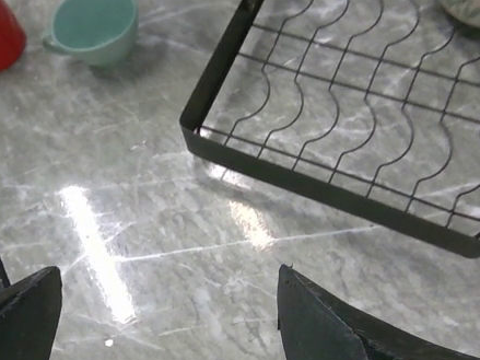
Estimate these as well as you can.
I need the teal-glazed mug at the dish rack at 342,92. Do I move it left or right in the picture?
right
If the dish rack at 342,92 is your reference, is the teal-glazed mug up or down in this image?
up
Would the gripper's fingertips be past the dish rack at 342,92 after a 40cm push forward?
Yes
